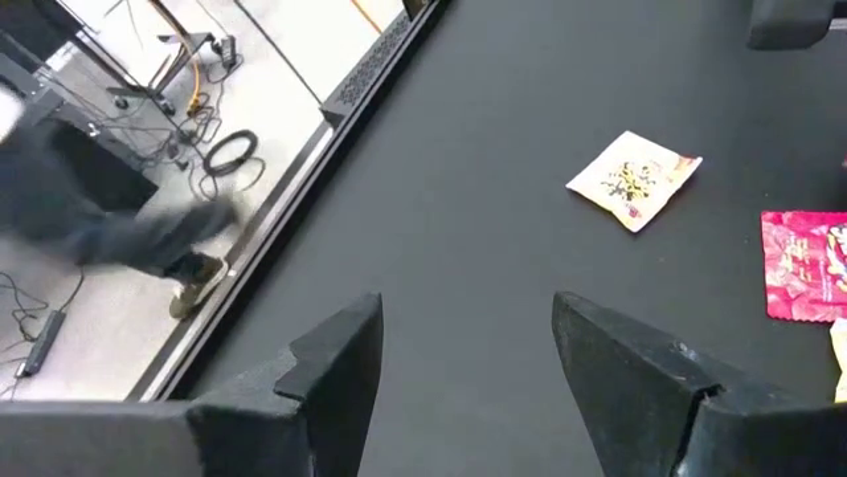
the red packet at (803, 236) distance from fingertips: 32.1 cm.
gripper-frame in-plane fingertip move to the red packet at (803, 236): Right 25.6 cm and down 4.3 cm.
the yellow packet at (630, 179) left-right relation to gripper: Right.
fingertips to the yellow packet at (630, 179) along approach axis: 26.6 cm.
